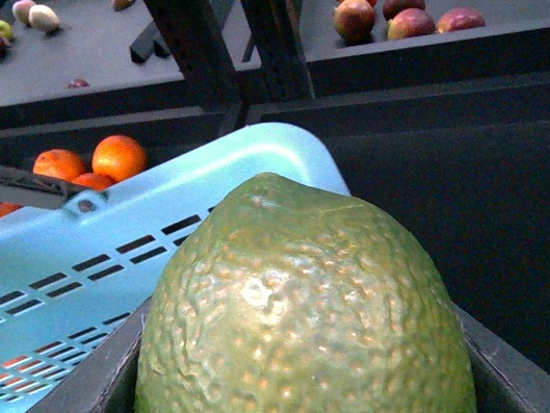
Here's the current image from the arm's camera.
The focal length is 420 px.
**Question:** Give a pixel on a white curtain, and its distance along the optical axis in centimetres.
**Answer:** can't see any white curtain

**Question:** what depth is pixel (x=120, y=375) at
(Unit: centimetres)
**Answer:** 6.7

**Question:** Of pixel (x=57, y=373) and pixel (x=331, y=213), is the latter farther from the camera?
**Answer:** no

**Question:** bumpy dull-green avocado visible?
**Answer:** yes

